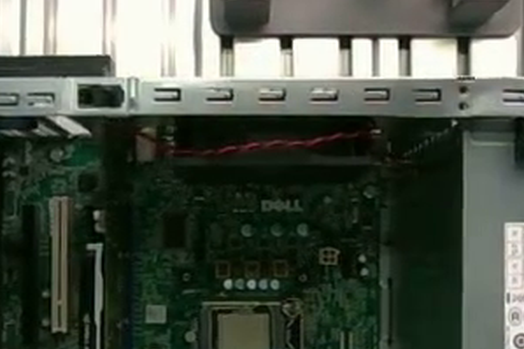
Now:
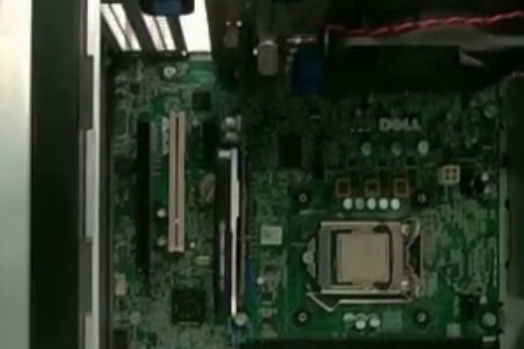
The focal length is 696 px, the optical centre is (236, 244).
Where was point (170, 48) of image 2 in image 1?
[53, 134]
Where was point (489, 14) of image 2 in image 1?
[311, 137]
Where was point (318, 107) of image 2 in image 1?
[201, 189]
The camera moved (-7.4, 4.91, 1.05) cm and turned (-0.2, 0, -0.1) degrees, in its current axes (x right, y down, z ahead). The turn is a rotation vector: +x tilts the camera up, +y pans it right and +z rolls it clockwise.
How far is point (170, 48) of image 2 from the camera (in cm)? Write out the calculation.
Match in image 1: (53, 134)
Lens distortion: small
Without the rotation = (53, 134) rotated by (0.2, 0, 0.1) degrees = (53, 131)
Parallax in x = 53 − 170 = -117 px
Pixels from centre = 53 − 236 = -183 px
Depth = (focal length × move right − pixels from centre × move ahead) / parallax = (696 × (-7.4) − (-183) × 1.05) / (-117) = (-5150.4 − (-192.15)) / (-117) = -4958.25 / (-117) = 42.4 cm
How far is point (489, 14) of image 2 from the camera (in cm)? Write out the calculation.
Match in image 1: (311, 137)
Lens distortion: small
Without the rotation = (311, 137) rotated by (0.2, 0, 0.1) degrees = (311, 135)
Parallax in x = 311 − 489 = -178 px
Pixels from centre = 311 − 236 = 75 px
Depth = (focal length × move right − pixels from centre × move ahead) / parallax = (696 × (-7.4) − 75 × 1.05) / (-178) = (-5150.4 − 78.75) / (-178) = -5229.15 / (-178) = 29.4 cm
